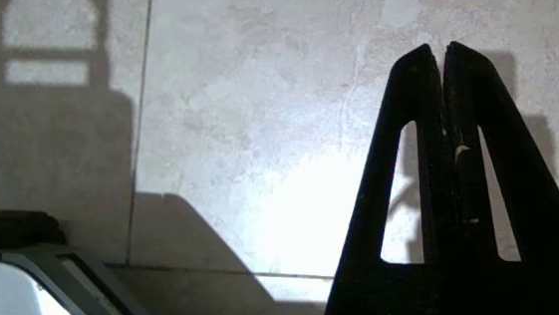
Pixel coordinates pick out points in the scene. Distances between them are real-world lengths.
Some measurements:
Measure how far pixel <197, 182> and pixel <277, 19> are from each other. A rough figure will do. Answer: 16 cm
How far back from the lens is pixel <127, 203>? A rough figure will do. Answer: 61 cm
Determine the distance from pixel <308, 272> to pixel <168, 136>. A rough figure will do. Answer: 17 cm
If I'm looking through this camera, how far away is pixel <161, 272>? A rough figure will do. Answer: 61 cm
